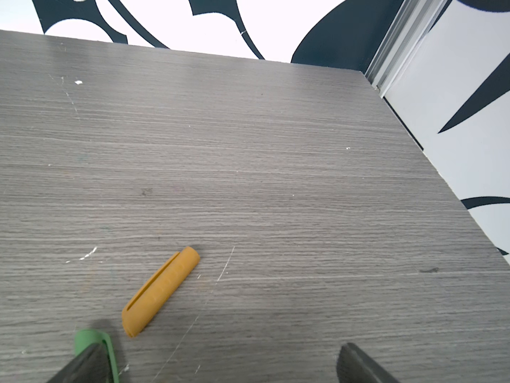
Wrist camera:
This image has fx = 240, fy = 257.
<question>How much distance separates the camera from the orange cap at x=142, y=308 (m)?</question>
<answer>The camera is 0.137 metres from the orange cap at x=142, y=308.</answer>
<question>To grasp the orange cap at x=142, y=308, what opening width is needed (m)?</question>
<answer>About 0.017 metres across.</answer>
